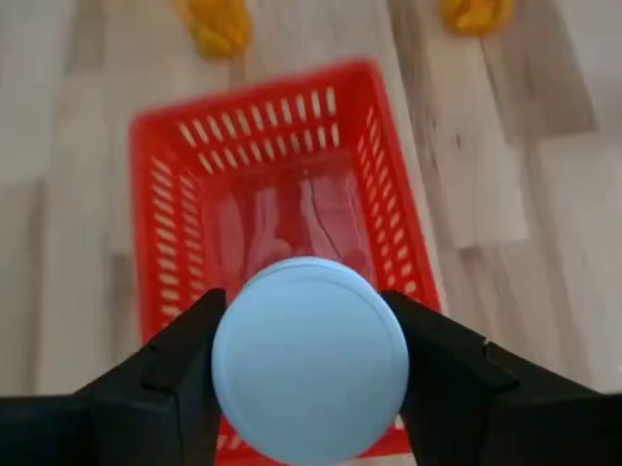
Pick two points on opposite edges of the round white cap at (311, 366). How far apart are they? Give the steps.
Real size ≈ 3.7 cm
Edge pixels: (239, 294), (381, 435)
Apparent size = √((381 − 239)² + (435 − 294)²) = 200 px
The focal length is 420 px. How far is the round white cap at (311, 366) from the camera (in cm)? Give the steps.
Depth = focal length × real size / apparent size = 420 × 3.7 / 200 = 7.8 cm
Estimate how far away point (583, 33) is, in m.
0.219
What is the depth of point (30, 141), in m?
0.270
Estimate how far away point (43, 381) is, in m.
0.228
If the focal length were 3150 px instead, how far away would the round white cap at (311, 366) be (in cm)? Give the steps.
Depth = focal length × real size / apparent size = 3150 × 3.7 / 200 = 58.3 cm
